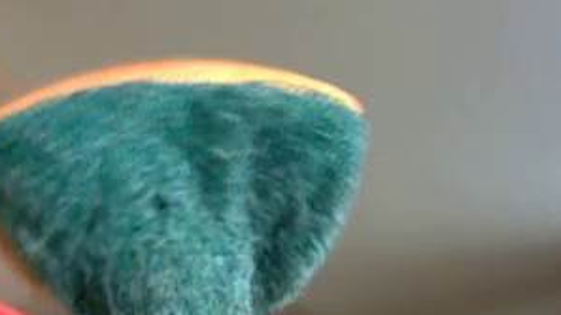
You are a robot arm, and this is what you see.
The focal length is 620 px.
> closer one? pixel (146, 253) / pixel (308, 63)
Pixel (146, 253).
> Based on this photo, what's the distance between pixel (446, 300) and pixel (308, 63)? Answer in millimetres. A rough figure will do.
693 mm.
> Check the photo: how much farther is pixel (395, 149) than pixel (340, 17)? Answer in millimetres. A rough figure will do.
179 mm.
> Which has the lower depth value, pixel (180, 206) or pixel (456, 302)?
Pixel (180, 206).
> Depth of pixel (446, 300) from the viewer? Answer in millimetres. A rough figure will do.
1118 mm.
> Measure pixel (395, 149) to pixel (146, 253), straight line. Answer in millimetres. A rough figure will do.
651 mm.
